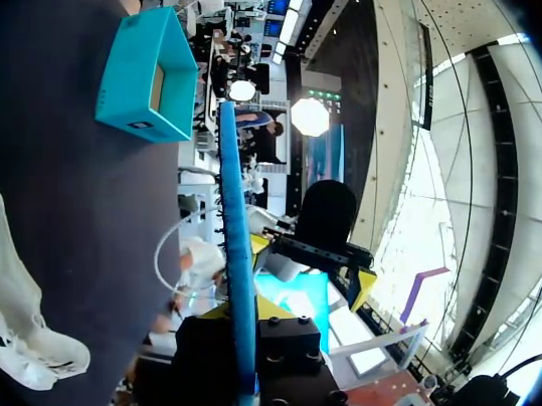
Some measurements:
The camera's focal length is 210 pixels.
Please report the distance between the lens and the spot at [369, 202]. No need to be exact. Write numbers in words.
Five hundred sixty-two centimetres
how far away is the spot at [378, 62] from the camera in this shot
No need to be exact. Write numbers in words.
Four hundred sixty-one centimetres
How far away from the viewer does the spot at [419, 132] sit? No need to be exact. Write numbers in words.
Four hundred twenty-two centimetres
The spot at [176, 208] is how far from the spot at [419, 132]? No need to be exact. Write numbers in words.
Five hundred sixty-eight centimetres
